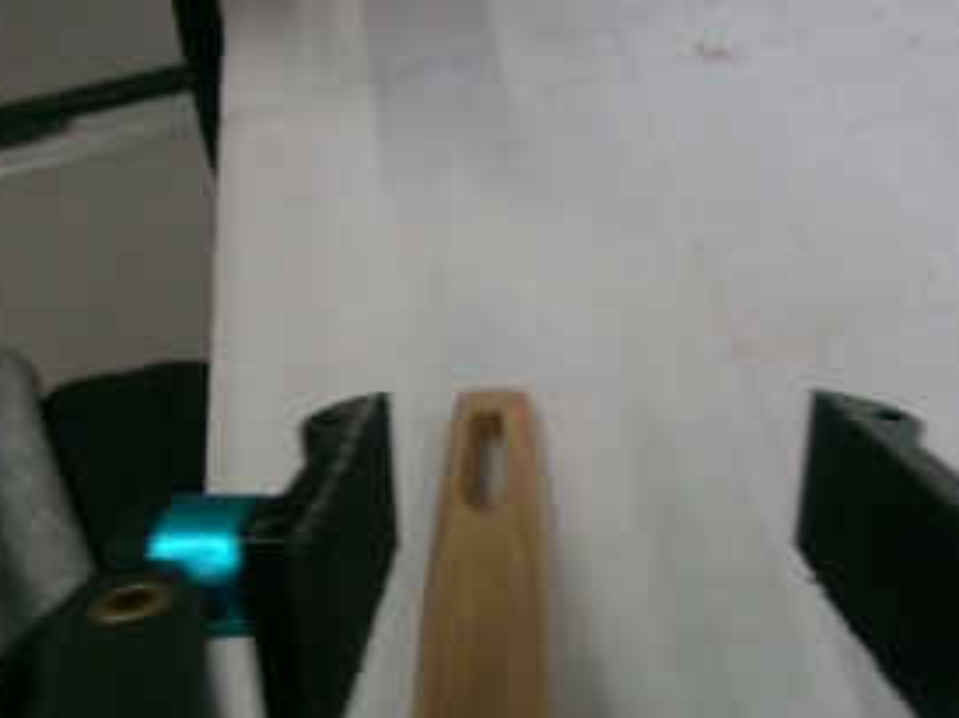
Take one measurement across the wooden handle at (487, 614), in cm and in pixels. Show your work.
Actual span ≈ 2.3 cm
Opposite edges: (421, 614), (544, 614)
Span in pixels = 544 - 421 = 123 px
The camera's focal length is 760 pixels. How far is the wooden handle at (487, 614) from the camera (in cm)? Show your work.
Distance from the camera = focal length * actual span / span in pixels = 760 * 2.3 / 123 = 14.2 cm
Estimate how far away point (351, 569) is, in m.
0.084
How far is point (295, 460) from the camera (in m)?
0.171
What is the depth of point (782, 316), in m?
0.170
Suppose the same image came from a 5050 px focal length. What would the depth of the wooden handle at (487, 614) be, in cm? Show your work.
Distance from the camera = focal length * actual span / span in pixels = 5050 * 2.3 / 123 = 94.4 cm
